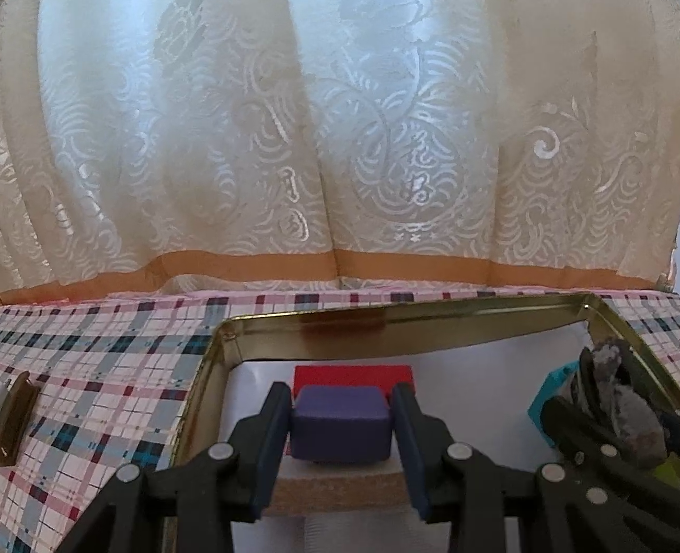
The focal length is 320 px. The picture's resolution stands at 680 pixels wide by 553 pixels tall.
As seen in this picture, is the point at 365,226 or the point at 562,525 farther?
the point at 365,226

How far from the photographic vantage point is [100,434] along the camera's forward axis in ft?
0.517

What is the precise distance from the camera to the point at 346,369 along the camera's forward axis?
163 mm

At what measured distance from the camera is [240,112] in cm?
21.6

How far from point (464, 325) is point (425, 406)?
0.212 feet

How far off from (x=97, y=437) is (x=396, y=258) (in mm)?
295

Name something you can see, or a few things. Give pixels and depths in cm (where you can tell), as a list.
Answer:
- plaid tablecloth [89, 398]: 18.4 cm
- small cardboard box [345, 487]: 10.2 cm
- gold tin tray [402, 325]: 20.3 cm
- red block [353, 374]: 15.9 cm
- purple block [341, 429]: 10.5 cm
- lace curtain [350, 136]

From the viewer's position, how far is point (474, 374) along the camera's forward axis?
19.4 centimetres

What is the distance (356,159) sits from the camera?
253 mm

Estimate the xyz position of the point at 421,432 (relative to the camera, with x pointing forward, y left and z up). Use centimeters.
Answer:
(8.3, -2.4, -4.5)

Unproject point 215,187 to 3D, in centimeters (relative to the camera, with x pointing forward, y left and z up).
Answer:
(26.3, 11.0, 8.2)

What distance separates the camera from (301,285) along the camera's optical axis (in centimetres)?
30.0

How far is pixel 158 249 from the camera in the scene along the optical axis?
1.023ft

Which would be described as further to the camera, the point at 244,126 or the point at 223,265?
the point at 223,265

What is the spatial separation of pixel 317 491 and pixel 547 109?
31.5 centimetres

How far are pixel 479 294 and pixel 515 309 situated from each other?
81 millimetres

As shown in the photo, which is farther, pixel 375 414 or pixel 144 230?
pixel 144 230

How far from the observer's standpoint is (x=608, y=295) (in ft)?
0.911
